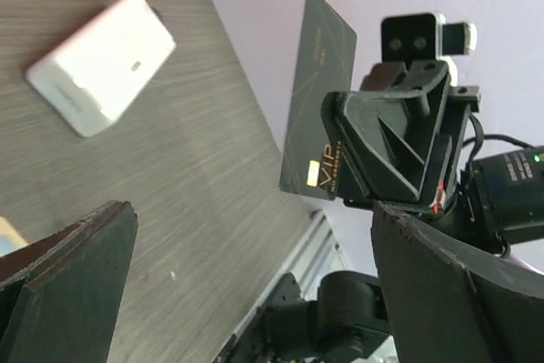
1. Relative to the hand, does the small white box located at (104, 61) fall on the left or right?
(A) right
(B) left
B
2. In the approach direction, what's the distance between the fingertips and the small white box?
(A) 13 cm
(B) 23 cm
B
